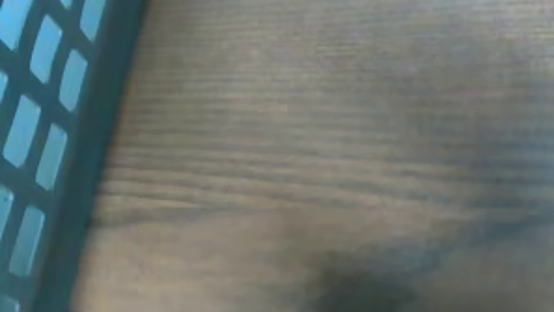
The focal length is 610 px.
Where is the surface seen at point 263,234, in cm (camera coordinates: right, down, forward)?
(-0.6, 3.3, 25.1)

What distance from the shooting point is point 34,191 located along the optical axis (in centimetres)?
22.1

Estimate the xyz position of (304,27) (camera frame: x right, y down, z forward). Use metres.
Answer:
(0.013, -0.060, 0.292)

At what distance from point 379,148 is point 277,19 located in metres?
0.087

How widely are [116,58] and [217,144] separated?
66 millimetres

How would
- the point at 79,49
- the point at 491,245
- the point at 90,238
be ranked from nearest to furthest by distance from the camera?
the point at 491,245, the point at 79,49, the point at 90,238

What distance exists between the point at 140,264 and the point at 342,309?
9.0cm

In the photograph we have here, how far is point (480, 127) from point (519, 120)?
0.015 meters

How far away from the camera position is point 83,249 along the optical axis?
0.891 ft

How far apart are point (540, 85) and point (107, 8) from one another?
7.43 inches

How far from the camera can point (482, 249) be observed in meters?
0.227

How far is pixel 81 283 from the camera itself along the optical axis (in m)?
0.264

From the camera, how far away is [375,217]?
9.54 inches

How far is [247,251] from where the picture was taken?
9.85 inches

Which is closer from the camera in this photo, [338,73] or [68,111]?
[68,111]

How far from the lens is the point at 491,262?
22.4 cm

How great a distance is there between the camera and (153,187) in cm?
27.5

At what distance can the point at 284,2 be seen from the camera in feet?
0.990

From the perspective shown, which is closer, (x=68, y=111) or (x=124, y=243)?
(x=68, y=111)

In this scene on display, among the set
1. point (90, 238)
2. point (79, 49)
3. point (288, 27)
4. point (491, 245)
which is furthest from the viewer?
point (288, 27)

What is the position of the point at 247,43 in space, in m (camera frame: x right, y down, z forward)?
(-0.015, -0.054, 0.297)

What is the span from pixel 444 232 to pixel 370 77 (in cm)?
7.8

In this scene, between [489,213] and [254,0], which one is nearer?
[489,213]
